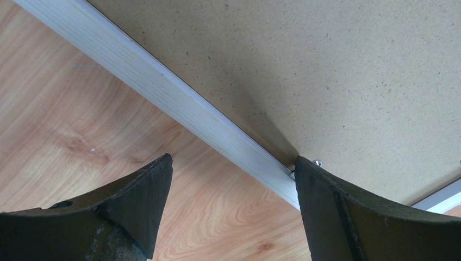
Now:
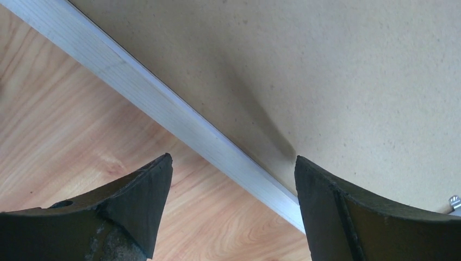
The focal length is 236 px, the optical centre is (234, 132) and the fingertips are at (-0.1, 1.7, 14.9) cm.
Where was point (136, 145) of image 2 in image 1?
[95, 116]
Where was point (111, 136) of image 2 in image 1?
[64, 106]
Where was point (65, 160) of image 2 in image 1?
[19, 136]
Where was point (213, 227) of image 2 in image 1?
[196, 207]
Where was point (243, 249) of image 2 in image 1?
[232, 231]
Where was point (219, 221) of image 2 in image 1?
[201, 201]
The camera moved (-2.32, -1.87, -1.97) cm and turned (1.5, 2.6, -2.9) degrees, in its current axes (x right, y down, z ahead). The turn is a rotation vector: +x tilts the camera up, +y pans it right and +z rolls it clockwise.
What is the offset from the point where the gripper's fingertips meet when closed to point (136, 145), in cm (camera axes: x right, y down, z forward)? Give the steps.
Match in image 1: (95, 116)
Lens distortion: small
Without the rotation = (95, 116) rotated by (-1.5, -2.6, 2.9) degrees = (81, 114)
Disparity in x = 81 − 136 = -55 px
Pixels from centre = 81 − 234 = -153 px
Depth = (focal length × move right − pixels from centre × move ahead) / disparity = (236 × (-2.32) − (-153) × (-1.97)) / (-55) = (-547.52 − 301.41) / (-55) = -848.93 / (-55) = 15.4 cm
Right of the camera = (x − centre x) × depth / focal length = (136 − 234) × 15.4 / 236 = -6.4 cm
Down from the camera = (y − centre y) × depth / focal length = (145 − 132) × 15.4 / 236 = 0.8 cm
Offset = (right, down, depth) − fingertips = (-6.4, 0.8, 15.4) − (-0.1, 1.7, 14.9) = (-6.3, -0.9, 0.5) cm
If I closed now, would that point be between the fingertips? no
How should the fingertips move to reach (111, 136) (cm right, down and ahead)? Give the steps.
Match in image 1: (64, 106)
Lens distortion: small
Without the rotation = (64, 106) rotated by (-1.5, -2.6, 2.9) degrees = (49, 102)
Disparity in x = 49 − 111 = -62 px
Pixels from centre = 49 − 234 = -185 px
Depth = (focal length × move right − pixels from centre × move ahead) / disparity = (236 × (-2.32) − (-185) × (-1.97)) / (-62) = (-547.52 − 364.45) / (-62) = -911.97 / (-62) = 14.7 cm
Right of the camera = (x − centre x) × depth / focal length = (111 − 234) × 14.7 / 236 = -7.7 cm
Down from the camera = (y − centre y) × depth / focal length = (136 − 132) × 14.7 / 236 = 0.2 cm
Offset = (right, down, depth) − fingertips = (-7.7, 0.2, 14.7) − (-0.1, 1.7, 14.9) = (-7.6, -1.5, -0.2) cm
If I closed now, would that point be between the fingertips? no
